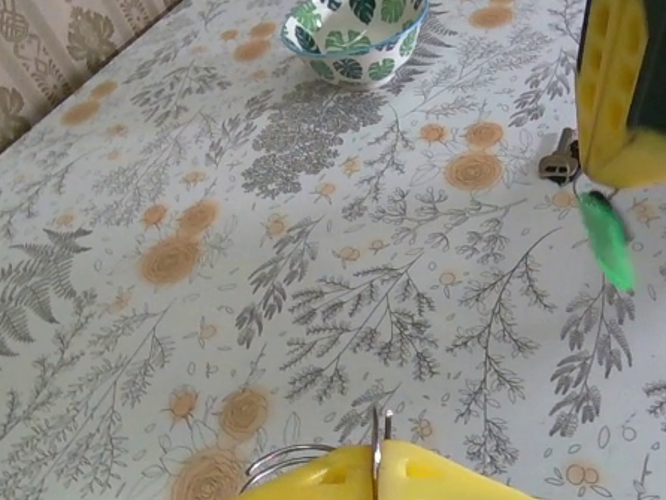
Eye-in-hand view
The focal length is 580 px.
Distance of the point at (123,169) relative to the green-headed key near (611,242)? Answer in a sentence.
As the crow flies, the green-headed key near (611,242) to the point at (123,169) is 42 centimeters.
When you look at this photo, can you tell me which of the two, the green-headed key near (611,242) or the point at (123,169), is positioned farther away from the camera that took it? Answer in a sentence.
Between the green-headed key near (611,242) and the point at (123,169), the one lying at greater depth is the point at (123,169).
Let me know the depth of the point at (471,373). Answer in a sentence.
From the viewpoint of this photo, the point at (471,373) is 30 centimeters away.
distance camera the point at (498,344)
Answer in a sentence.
The range from the camera to the point at (498,344) is 31 centimeters.
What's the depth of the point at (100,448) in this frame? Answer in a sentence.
The point at (100,448) sits 32 centimeters from the camera.
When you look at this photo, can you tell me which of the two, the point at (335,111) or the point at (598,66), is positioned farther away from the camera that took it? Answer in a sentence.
Between the point at (335,111) and the point at (598,66), the more distant from the lens is the point at (335,111).
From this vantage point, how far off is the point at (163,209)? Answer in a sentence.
Measured from the camera, the point at (163,209) is 45 centimeters away.
